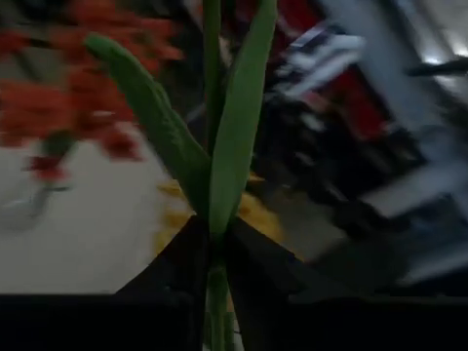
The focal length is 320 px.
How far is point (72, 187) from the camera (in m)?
0.532
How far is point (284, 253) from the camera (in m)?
0.076
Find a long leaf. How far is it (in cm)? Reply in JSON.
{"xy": [244, 91], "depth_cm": 9.8}
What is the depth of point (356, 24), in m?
3.164
